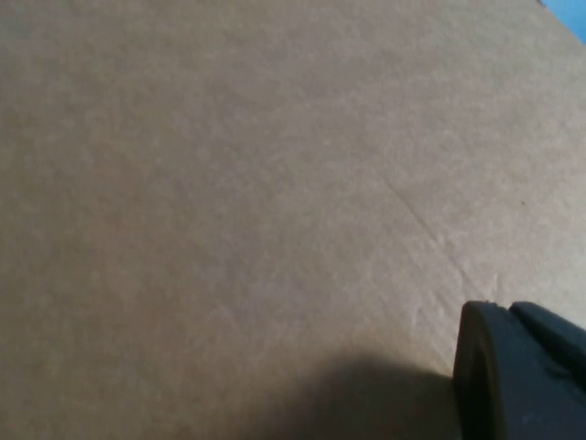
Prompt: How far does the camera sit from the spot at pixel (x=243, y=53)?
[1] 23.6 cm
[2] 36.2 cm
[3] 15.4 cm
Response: [3]

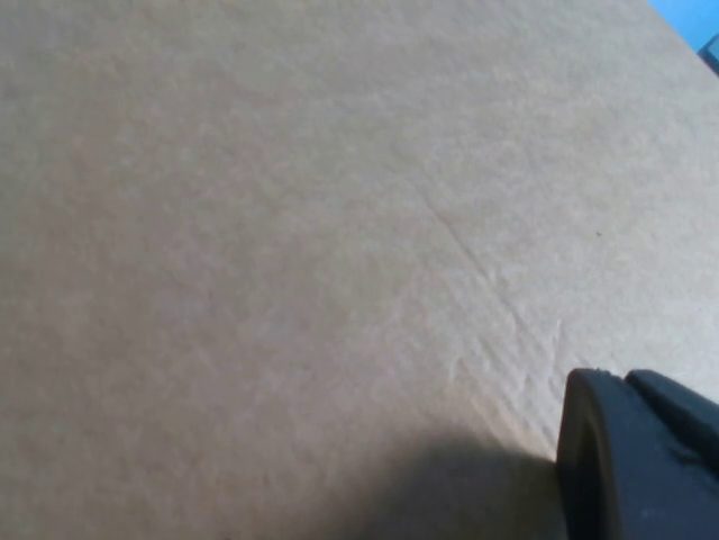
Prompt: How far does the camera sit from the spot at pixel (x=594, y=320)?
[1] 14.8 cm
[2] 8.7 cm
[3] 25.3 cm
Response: [1]

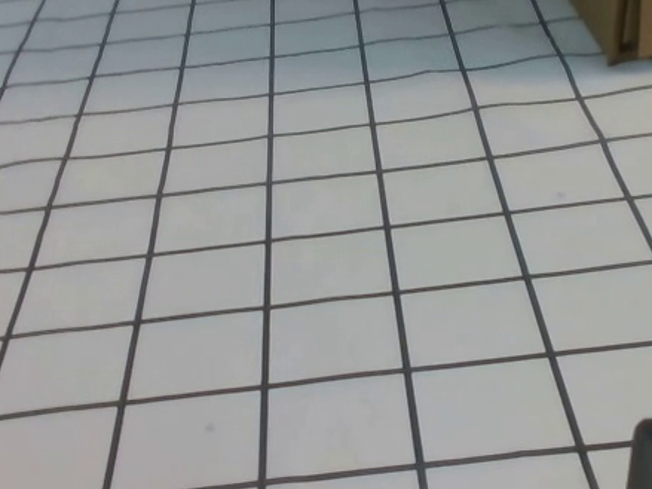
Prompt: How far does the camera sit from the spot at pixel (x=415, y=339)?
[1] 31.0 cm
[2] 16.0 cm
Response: [1]

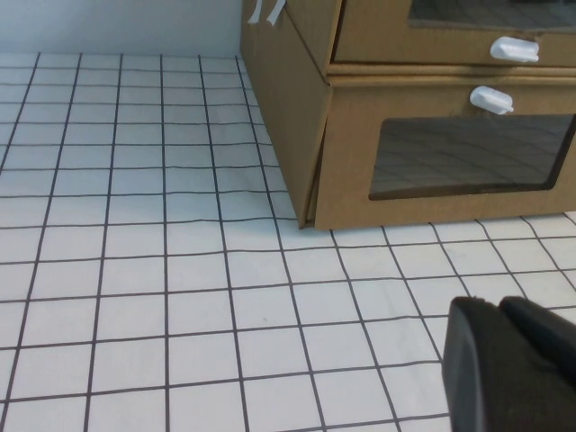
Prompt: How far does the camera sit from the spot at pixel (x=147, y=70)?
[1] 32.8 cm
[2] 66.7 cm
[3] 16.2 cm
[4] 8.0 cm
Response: [2]

